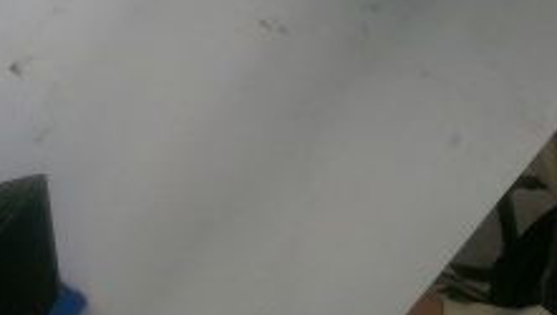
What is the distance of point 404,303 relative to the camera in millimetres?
309

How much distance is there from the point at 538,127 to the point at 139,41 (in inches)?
8.95

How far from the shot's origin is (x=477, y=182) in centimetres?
31.1

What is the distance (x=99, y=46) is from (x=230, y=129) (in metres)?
0.088

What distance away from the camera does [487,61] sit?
0.312 meters

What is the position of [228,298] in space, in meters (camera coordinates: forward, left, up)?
(0.306, 0.029, -0.079)

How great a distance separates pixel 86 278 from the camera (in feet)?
0.995

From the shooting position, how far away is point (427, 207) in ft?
1.018

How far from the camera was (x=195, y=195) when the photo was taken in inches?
12.03

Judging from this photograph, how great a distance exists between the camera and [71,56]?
0.304 meters

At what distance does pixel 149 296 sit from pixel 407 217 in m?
0.151

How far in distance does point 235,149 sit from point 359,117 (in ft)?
0.234

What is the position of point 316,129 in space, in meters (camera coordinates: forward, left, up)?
(0.308, -0.021, 0.015)

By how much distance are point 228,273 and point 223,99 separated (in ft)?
0.320

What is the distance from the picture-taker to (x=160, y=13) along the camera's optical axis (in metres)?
0.306

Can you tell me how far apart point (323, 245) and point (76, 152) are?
0.488 ft

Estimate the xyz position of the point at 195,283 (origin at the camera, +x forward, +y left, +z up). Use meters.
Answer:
(0.305, 0.047, -0.071)

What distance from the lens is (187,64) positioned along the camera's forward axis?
0.306 m
